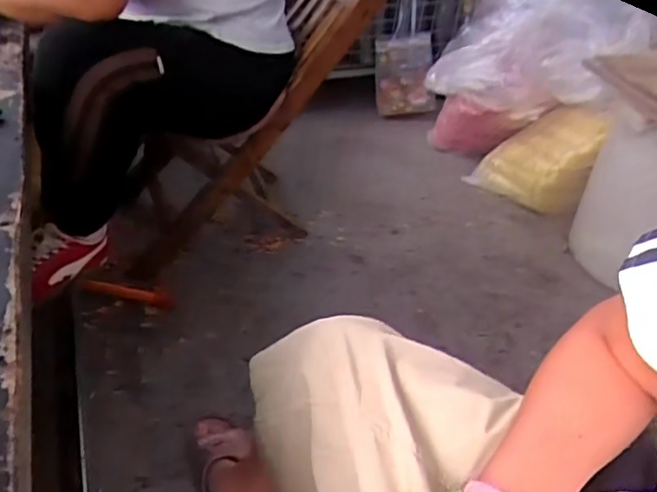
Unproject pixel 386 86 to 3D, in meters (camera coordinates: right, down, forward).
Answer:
(0.170, -0.472, 1.769)

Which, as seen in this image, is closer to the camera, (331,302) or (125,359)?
(125,359)

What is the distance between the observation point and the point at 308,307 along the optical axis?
125.8cm

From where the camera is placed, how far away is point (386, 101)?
5.869 feet

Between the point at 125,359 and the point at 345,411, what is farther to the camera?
the point at 125,359

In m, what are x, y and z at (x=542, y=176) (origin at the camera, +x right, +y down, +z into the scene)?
(0.534, -0.174, 1.500)

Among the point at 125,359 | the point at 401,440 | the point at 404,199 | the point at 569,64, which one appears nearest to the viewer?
the point at 401,440

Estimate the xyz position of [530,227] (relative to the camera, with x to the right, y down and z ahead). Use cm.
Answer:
(49.7, -4.6, 147.9)

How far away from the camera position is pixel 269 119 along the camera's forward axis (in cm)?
111.8

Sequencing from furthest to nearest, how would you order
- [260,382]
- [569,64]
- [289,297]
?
[569,64]
[289,297]
[260,382]

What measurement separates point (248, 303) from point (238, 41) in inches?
20.40

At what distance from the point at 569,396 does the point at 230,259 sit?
1.003 meters

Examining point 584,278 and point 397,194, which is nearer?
point 584,278

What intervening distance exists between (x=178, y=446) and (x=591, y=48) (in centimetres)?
129.5

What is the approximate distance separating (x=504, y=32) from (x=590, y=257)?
0.608m

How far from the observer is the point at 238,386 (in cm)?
111.6

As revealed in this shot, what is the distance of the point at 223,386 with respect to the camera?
1.112m

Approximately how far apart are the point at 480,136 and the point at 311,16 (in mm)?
640

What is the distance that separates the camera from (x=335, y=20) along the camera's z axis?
1098 millimetres

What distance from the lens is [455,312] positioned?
1284 millimetres

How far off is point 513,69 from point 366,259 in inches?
24.94

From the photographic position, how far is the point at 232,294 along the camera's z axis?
1.251m

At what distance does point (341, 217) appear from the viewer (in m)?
1.472
